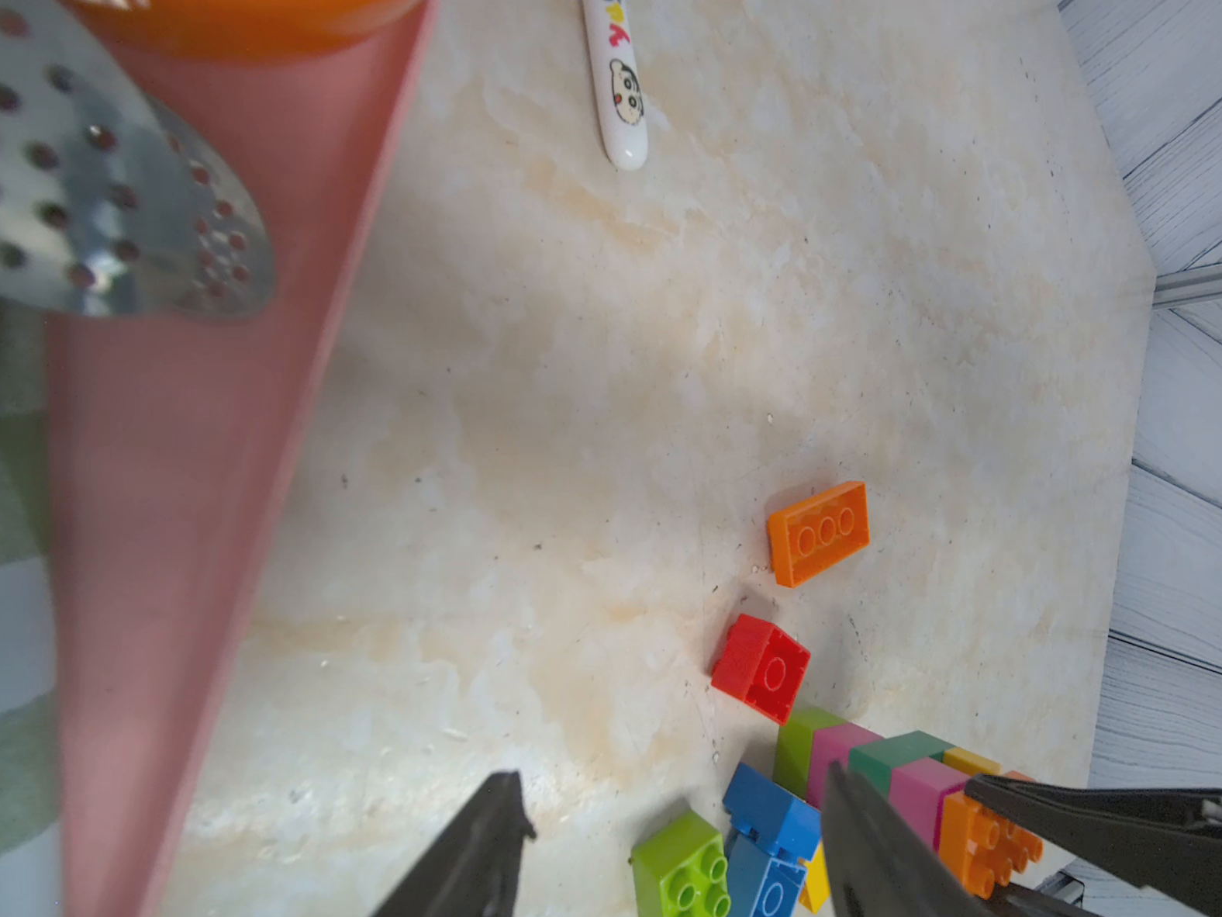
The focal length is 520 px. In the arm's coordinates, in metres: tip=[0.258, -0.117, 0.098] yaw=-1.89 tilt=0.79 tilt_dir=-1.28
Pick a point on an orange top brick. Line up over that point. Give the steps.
Orange top brick: at (986, 839)
Where the gripper would land: (484, 655)
Gap right in the image ~ 0.148 m
Gap up in the image ~ -0.071 m
Image right, in the arm's axes = (cos(yaw), sin(yaw)) = (cos(-1.89), sin(-1.89)) = (-0.314, -0.949)
Image up, in the arm's axes = (-sin(yaw), cos(yaw)) = (0.949, -0.314)
Move = gap right * image right + gap up * image up = 0.148 * (-0.314, -0.949) + (-0.071) * (0.949, -0.314) = (-0.114, -0.118) m
Goal = tip + move = (0.258, -0.117) + (-0.114, -0.118) = (0.144, -0.235) m
Length of the move = sqrt((-0.114)**2 + (-0.118)**2) = 0.164 m
Already lined up (within 0.02 m)? 0.164 >= 0.02, so no
